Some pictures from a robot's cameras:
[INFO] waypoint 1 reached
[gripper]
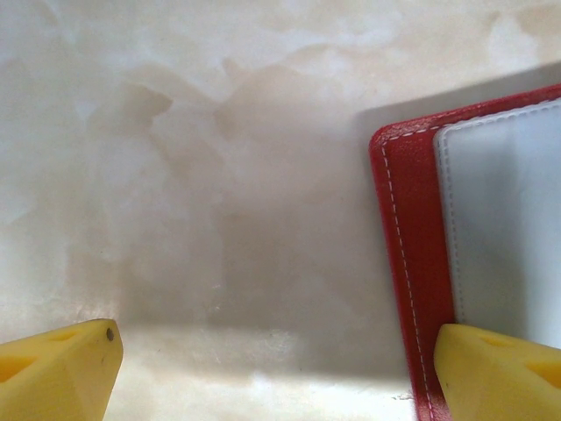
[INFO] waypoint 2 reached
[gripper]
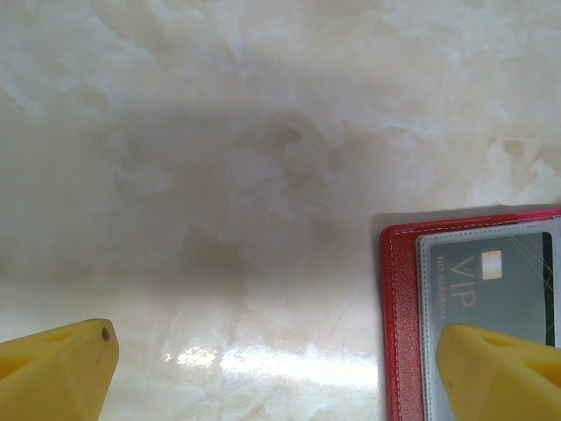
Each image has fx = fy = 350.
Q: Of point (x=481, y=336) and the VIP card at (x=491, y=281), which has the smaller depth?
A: Point (x=481, y=336) is closer to the camera.
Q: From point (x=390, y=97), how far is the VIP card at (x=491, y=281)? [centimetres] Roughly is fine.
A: Approximately 8 cm.
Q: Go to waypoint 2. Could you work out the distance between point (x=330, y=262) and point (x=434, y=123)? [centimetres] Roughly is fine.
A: Estimated: 7 cm.
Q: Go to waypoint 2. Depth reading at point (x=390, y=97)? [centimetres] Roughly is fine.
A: The depth is 13 cm.
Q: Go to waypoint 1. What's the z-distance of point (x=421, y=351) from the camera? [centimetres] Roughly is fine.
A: Roughly 10 cm.
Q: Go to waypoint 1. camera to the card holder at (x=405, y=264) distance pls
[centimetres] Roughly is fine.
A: Approximately 9 cm.
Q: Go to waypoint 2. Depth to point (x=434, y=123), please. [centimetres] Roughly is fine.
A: Somewhere near 14 cm.
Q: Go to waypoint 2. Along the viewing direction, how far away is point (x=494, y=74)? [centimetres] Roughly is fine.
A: It's roughly 14 cm from the lens.
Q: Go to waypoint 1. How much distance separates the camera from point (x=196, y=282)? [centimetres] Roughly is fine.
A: 10 cm.
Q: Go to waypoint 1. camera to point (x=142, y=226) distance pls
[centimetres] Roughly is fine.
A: It's 10 cm away.
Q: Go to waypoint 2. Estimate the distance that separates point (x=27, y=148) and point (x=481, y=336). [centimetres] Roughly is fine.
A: Around 15 cm.
